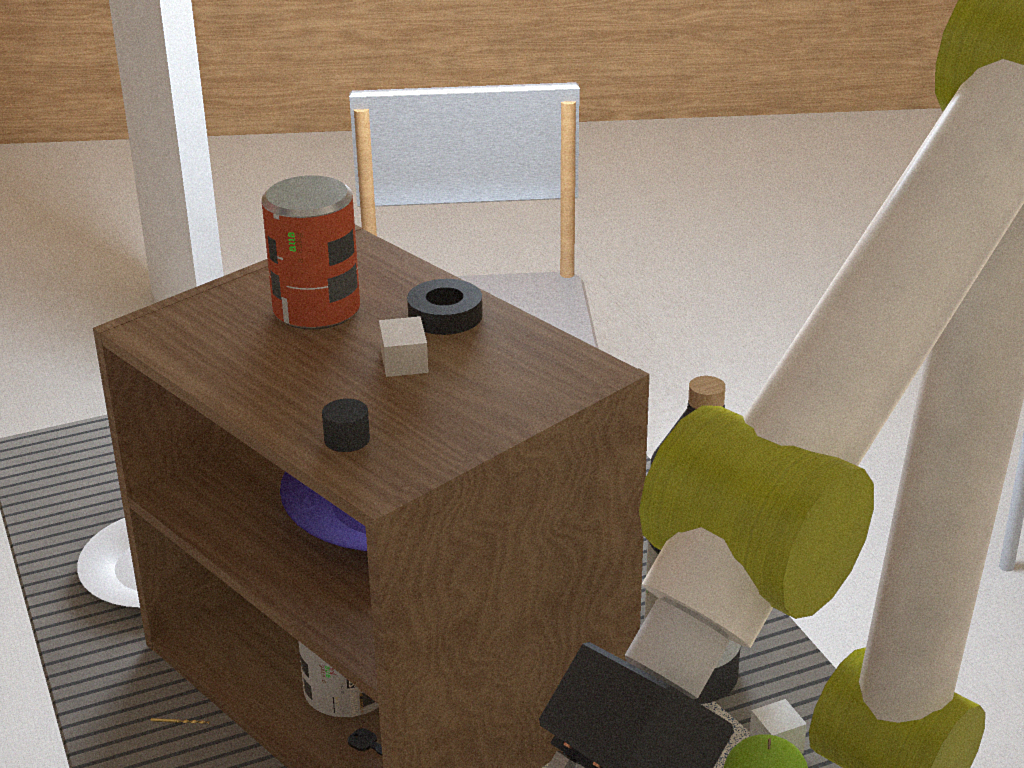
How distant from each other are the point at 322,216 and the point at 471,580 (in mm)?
315

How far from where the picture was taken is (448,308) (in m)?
1.352

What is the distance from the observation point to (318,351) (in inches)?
52.48

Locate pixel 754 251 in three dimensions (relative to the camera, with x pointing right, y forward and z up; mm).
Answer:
(633, 4276, 346)

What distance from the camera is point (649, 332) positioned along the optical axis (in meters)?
3.924

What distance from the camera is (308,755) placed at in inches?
55.47

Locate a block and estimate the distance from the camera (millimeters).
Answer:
(403,346), 1286 millimeters

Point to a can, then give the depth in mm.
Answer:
(311, 251), 1321 mm

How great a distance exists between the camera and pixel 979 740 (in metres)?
1.246

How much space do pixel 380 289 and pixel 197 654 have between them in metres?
0.391

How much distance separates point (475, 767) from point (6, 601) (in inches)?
78.12

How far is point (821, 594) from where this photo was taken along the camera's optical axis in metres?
0.920

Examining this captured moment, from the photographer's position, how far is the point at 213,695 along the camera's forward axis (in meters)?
1.476

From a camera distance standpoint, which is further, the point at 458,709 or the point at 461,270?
the point at 461,270

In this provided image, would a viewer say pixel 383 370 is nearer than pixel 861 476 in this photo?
No

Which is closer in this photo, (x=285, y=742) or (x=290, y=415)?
(x=290, y=415)

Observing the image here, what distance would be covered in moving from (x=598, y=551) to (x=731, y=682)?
0.759ft

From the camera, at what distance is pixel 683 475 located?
35.92 inches

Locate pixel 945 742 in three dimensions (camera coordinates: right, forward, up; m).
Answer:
(0.314, 1.185, -0.259)
